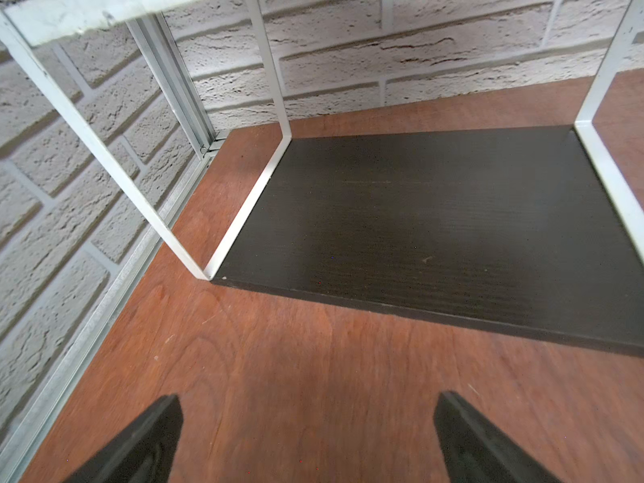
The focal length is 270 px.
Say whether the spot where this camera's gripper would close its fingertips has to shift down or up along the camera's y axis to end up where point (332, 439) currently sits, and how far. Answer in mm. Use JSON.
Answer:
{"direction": "down", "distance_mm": 47}

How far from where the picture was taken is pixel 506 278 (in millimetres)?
185

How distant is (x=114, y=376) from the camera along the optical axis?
193mm

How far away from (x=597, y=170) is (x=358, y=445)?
266 millimetres

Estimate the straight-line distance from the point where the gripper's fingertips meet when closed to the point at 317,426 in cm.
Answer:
7.1

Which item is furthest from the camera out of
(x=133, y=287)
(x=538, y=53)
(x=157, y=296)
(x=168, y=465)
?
(x=538, y=53)

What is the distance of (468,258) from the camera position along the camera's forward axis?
0.199m

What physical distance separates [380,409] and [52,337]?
30.4 centimetres

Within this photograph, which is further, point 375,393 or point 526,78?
point 526,78

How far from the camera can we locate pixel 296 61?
37.0 cm

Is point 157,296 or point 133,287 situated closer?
point 157,296

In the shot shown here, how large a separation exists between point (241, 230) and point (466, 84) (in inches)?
13.00

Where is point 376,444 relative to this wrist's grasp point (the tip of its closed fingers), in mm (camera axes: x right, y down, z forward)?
(32, 46, 45)

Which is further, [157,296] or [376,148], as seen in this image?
[376,148]

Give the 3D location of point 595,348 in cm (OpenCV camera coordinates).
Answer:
(14.8, 5.5, 15.2)

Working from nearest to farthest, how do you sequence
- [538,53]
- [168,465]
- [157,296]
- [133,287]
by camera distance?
[168,465]
[157,296]
[133,287]
[538,53]

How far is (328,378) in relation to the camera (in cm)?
16.5

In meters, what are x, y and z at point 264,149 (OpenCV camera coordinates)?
(-0.077, -0.114, 0.359)

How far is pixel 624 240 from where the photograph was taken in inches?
7.40

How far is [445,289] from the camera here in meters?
0.188

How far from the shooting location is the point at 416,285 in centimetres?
19.3

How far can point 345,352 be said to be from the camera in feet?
0.566

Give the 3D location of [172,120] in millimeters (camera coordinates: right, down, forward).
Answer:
(-221, -165, 390)

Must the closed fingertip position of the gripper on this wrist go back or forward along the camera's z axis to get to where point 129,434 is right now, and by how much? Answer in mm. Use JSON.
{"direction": "back", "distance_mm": 25}

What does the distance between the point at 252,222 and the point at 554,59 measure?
1.267ft

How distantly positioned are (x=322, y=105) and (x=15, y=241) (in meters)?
0.371

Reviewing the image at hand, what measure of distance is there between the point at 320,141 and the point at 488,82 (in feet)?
0.725
